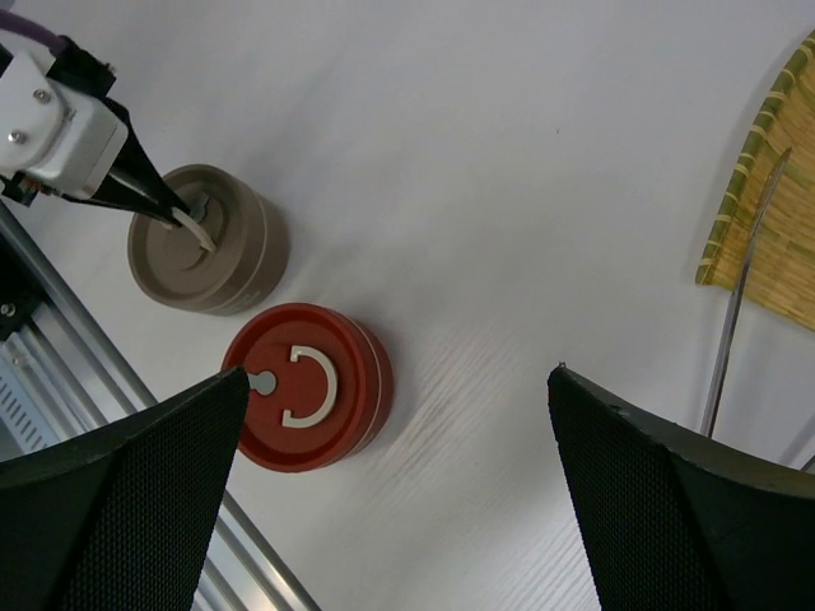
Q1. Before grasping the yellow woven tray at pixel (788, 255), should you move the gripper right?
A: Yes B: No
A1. A

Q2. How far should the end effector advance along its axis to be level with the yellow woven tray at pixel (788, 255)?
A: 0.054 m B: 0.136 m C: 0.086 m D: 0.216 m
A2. B

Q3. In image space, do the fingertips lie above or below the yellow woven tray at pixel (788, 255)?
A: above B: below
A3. B

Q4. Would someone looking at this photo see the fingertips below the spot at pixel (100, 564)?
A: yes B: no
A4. B

